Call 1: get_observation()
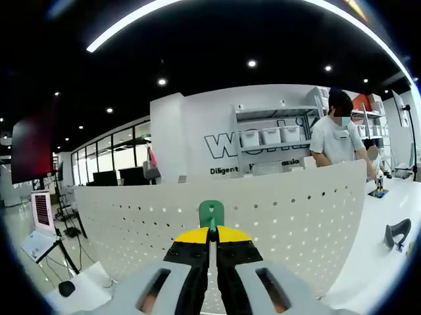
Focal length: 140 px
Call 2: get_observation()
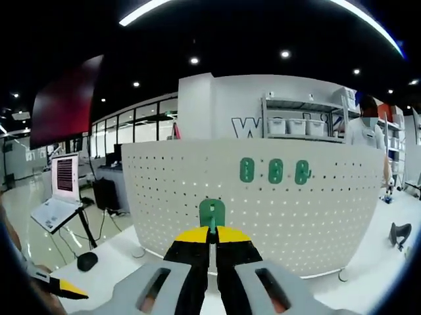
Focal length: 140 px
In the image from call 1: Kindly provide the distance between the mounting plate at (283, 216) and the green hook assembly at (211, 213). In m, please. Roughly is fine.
0.1 m

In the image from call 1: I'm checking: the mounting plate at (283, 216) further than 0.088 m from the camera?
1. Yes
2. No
1

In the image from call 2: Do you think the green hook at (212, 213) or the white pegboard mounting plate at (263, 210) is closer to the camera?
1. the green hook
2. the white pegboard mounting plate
1

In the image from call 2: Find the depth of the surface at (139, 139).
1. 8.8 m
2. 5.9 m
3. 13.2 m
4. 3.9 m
4

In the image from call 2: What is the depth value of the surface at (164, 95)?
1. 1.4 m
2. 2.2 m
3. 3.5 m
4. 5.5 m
3

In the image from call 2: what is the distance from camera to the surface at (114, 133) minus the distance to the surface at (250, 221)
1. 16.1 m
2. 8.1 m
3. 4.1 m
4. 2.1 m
3

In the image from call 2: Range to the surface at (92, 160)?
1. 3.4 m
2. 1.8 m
1

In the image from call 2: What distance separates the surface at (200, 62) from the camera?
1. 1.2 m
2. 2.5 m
2

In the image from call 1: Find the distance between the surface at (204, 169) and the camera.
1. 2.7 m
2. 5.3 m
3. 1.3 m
1

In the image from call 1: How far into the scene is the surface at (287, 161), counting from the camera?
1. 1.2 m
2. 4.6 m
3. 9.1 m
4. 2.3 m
4

